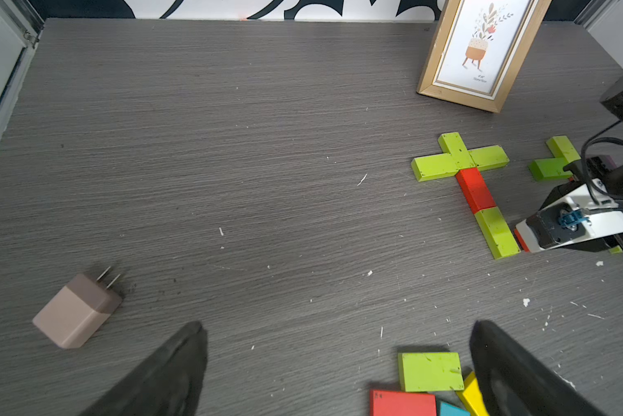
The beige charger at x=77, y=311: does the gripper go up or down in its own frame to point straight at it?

down

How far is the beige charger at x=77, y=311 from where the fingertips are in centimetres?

27.5

